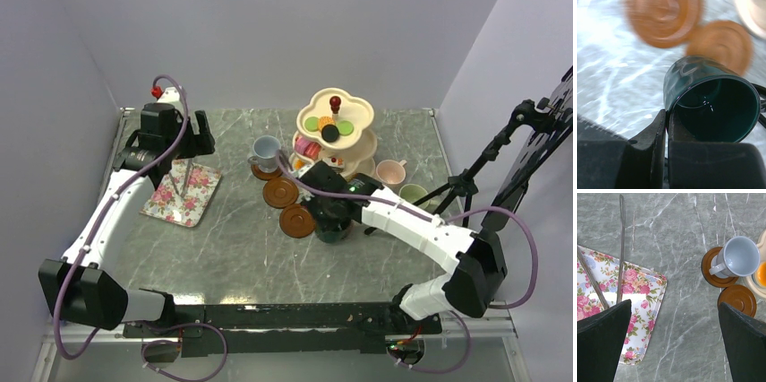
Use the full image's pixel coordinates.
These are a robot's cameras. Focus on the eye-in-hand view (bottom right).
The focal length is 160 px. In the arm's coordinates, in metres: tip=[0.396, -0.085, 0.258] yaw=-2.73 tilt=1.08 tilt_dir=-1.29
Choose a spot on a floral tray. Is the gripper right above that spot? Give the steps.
Floral tray: pixel (638, 309)
Spot straight below the gripper: (656, 310)
Gap right in the image: about -0.038 m
Gap up in the image: about 0.002 m
Image right, in the arm's axes = (cos(yaw), sin(yaw)) = (cos(-2.73), sin(-2.73)) = (-0.916, -0.400)
Image up, in the arm's axes = (-sin(yaw), cos(yaw)) = (0.400, -0.916)
Move = gap right * image right + gap up * image up = -0.038 * (-0.916, -0.400) + 0.002 * (0.400, -0.916) = (0.036, 0.013) m
Target = tip + move = (0.396, -0.085) + (0.036, 0.013) = (0.432, -0.072) m
Distance to move = sqrt(0.036^2 + 0.013^2) = 0.038 m
Lined up (within 0.02 m)? 0.038 >= 0.02, so no
